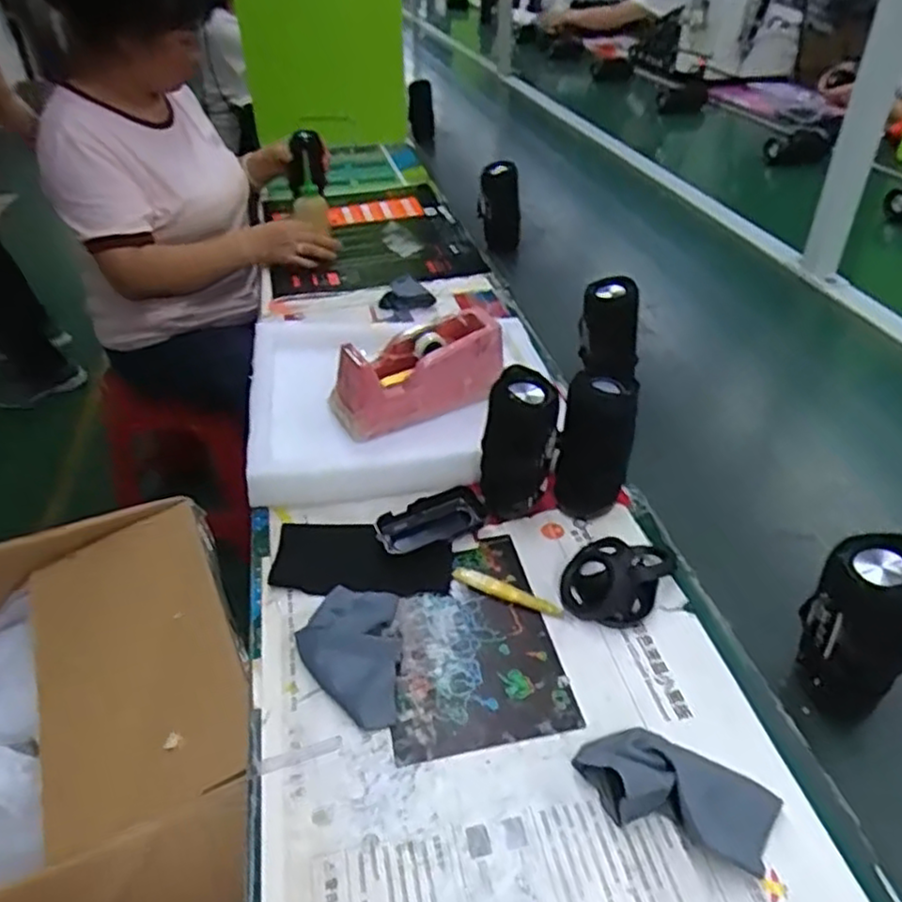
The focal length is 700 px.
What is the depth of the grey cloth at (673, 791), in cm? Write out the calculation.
Edge pixels: (573, 758), (772, 830)
Real size ≈ 14.2 cm
Size in pixels = √((772 − 573)² + (830 − 758)²) = 212 px
Depth = focal length × real size / size in pixels = 700 × 14.2 / 212 = 46.9 cm
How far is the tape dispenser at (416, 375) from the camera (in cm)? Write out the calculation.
Edge pixels: (328, 400), (503, 350)
Real size ≈ 20.8 cm
Size in pixels = √((503 − 328)² + (400 − 350)²) = 182 px
Depth = focal length × real size / size in pixels = 700 × 20.8 / 182 = 80.0 cm
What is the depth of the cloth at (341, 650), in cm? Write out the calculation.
Edge pixels: (363, 592), (364, 731)
Real size ≈ 11.2 cm
Size in pixels = √((364 − 363)² + (731 − 592)²) = 139 px
Depth = focal length × real size / size in pixels = 700 × 11.2 / 139 = 56.4 cm
